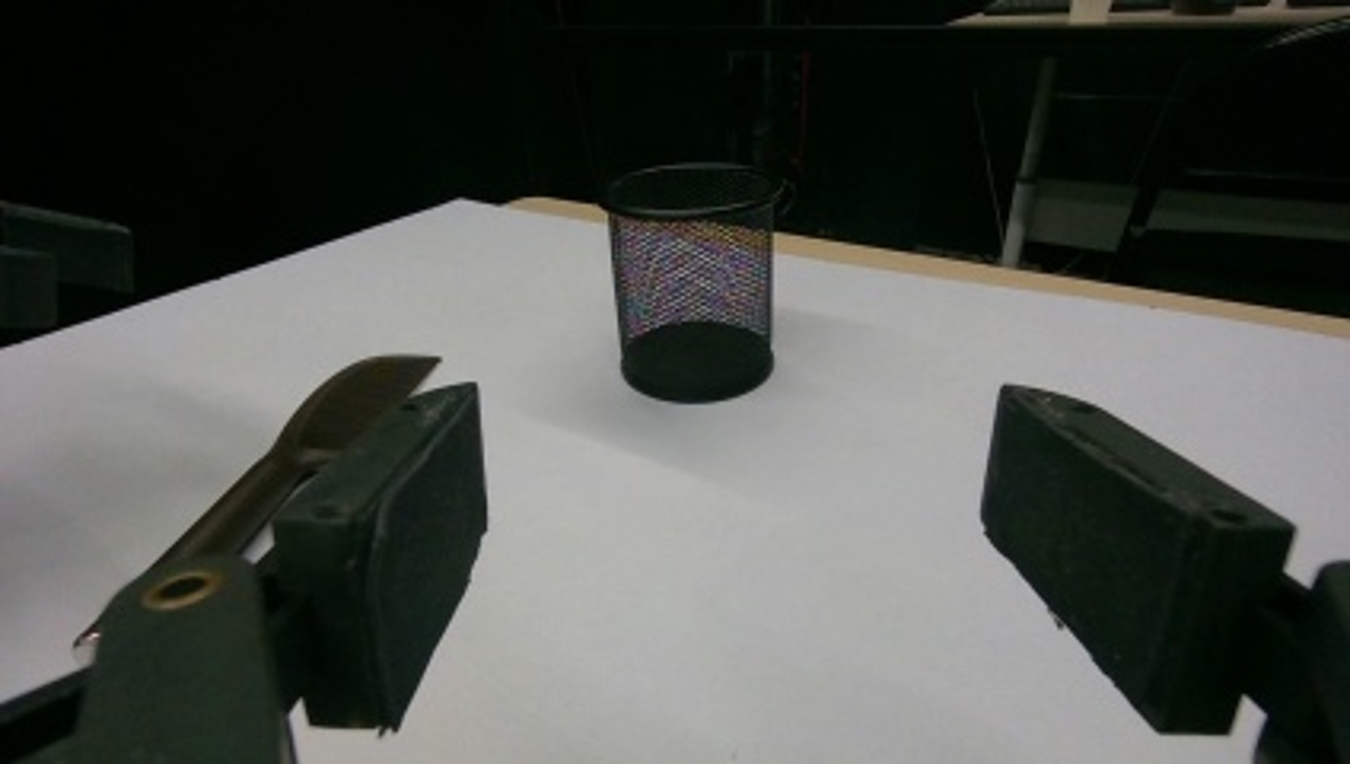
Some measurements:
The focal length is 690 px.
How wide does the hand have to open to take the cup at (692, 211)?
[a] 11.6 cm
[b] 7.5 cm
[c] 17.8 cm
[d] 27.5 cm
[b]
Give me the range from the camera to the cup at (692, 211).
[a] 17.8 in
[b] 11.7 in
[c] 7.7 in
[b]
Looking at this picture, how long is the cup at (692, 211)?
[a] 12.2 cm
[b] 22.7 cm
[a]
